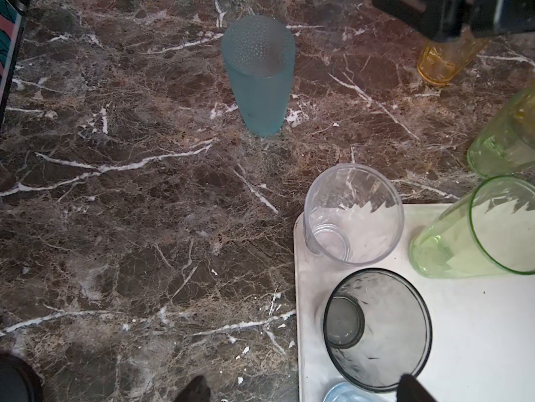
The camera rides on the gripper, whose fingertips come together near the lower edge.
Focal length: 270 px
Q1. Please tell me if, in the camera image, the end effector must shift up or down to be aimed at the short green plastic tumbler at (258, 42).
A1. Up

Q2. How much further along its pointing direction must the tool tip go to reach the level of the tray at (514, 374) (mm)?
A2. Approximately 165 mm

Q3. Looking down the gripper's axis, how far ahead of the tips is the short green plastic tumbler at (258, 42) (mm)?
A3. Approximately 291 mm

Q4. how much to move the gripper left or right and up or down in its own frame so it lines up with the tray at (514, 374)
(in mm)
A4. 264 mm to the right / 208 mm down

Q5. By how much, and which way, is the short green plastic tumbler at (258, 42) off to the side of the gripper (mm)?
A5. 46 mm to the left

